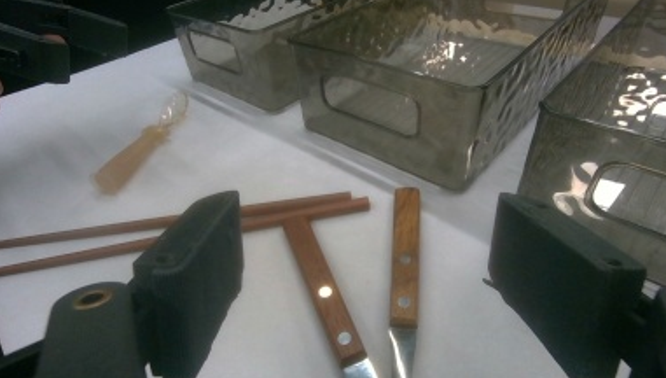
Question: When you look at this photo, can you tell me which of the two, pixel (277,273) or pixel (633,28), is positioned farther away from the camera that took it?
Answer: Looks like pixel (633,28).

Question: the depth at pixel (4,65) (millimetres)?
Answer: Roughly 208 millimetres from the viewpoint.

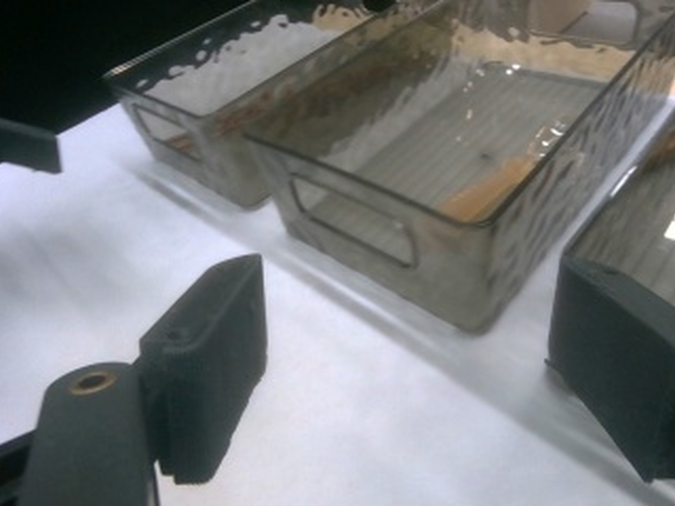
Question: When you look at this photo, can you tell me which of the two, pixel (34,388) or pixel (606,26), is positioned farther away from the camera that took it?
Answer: Looks like pixel (606,26).

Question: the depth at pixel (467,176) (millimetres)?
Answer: Roughly 304 millimetres from the viewpoint.

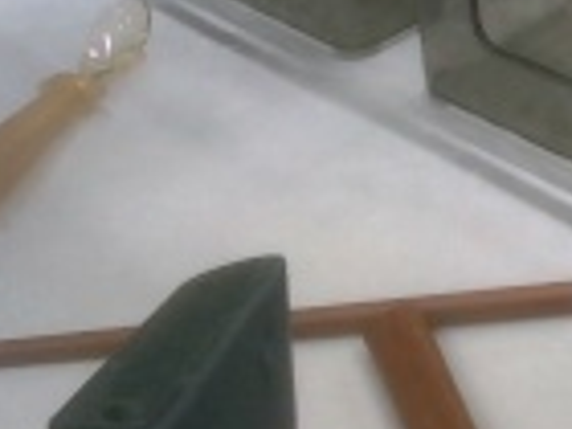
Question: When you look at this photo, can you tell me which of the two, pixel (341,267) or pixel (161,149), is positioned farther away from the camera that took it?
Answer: Looks like pixel (161,149).

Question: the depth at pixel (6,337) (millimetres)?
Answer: Roughly 268 millimetres from the viewpoint.

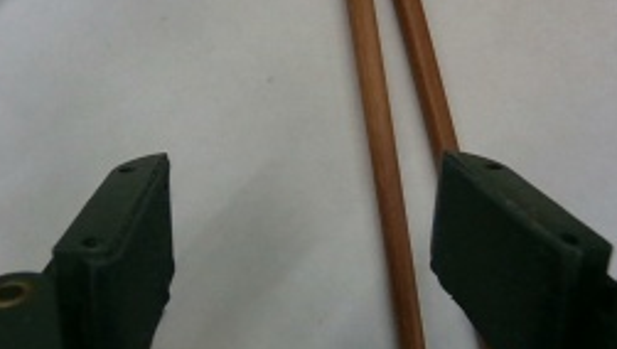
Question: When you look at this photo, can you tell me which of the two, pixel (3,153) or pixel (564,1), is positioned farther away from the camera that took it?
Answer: Looks like pixel (564,1).

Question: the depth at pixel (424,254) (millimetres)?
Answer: Roughly 148 millimetres from the viewpoint.

